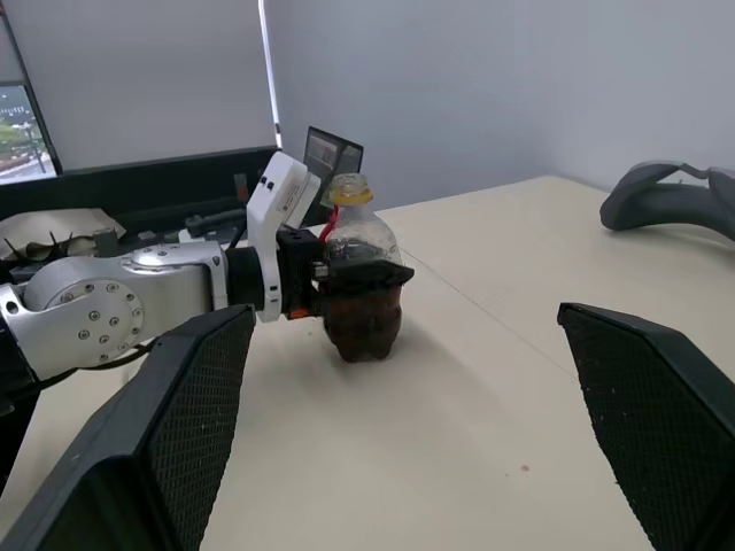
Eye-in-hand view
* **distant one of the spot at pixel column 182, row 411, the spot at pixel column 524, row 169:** spot at pixel column 524, row 169
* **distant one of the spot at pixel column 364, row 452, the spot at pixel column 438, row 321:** spot at pixel column 438, row 321
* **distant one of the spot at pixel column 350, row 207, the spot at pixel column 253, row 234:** spot at pixel column 350, row 207
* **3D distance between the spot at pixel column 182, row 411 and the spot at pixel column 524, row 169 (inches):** 33
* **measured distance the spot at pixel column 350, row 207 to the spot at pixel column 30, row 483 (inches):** 11
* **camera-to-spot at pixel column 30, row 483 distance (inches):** 11
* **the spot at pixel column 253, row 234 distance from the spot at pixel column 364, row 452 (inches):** 6
